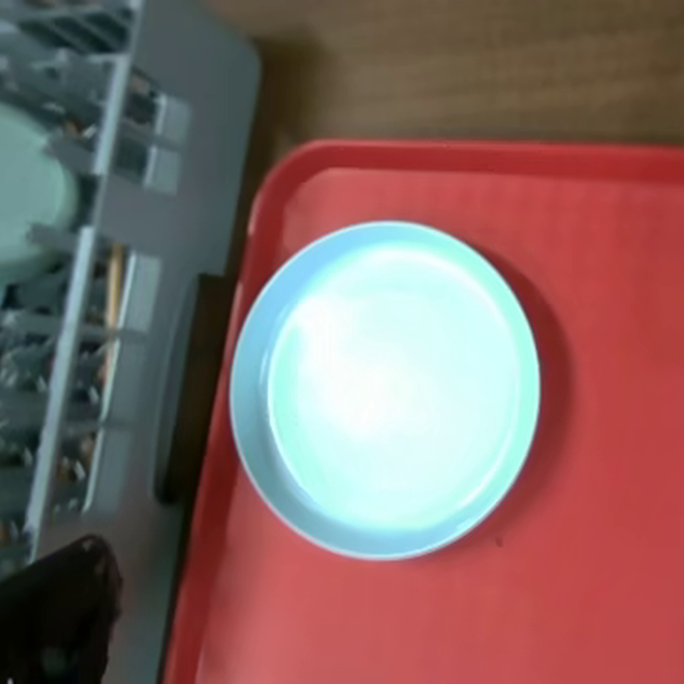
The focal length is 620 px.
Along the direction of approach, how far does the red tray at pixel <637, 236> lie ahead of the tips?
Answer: 24.3 cm
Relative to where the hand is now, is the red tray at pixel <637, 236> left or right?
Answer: right
